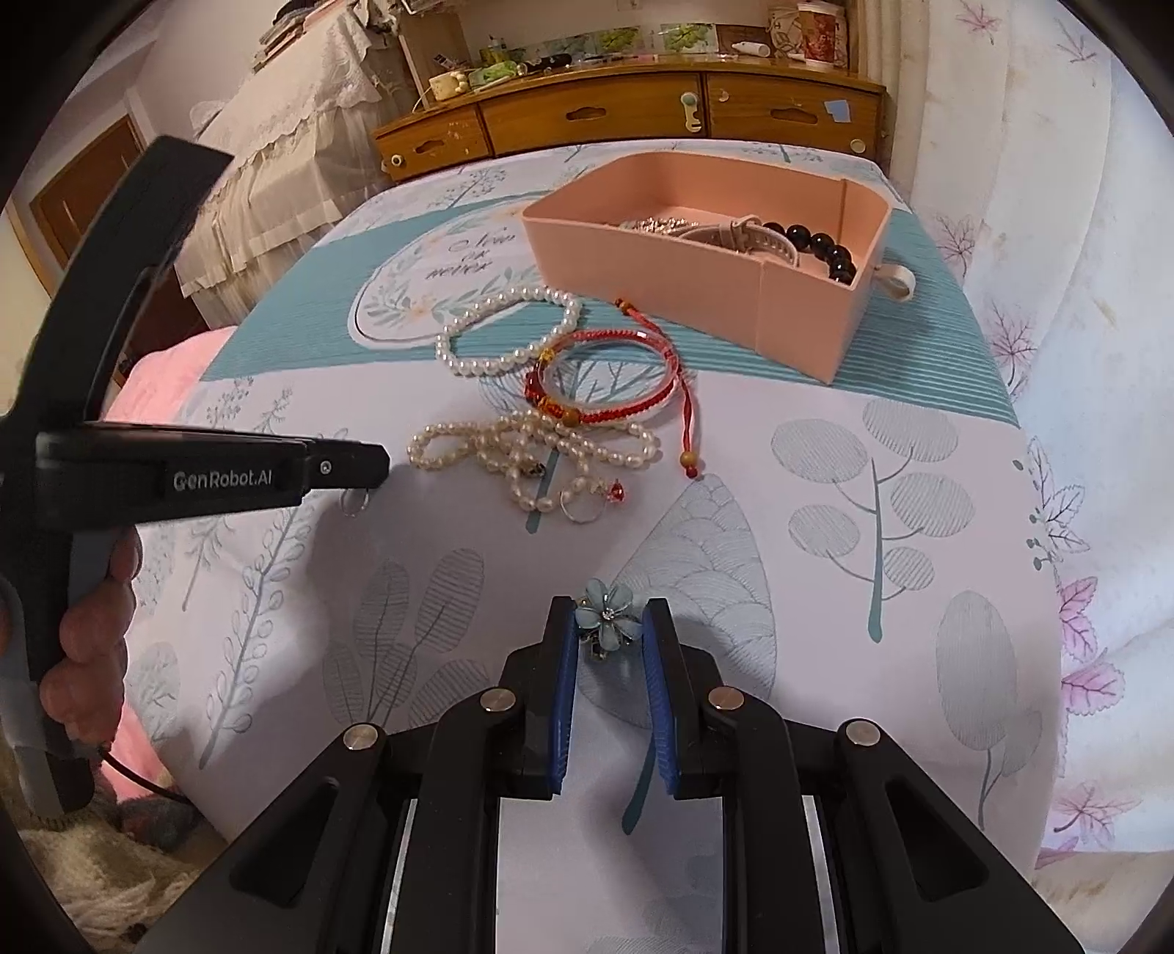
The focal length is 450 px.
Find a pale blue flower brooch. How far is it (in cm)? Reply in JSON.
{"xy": [605, 614], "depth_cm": 12.7}
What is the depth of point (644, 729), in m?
0.119
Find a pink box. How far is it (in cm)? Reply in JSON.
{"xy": [797, 316], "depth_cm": 15.4}
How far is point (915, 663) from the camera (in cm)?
11.1
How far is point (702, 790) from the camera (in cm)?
6.2
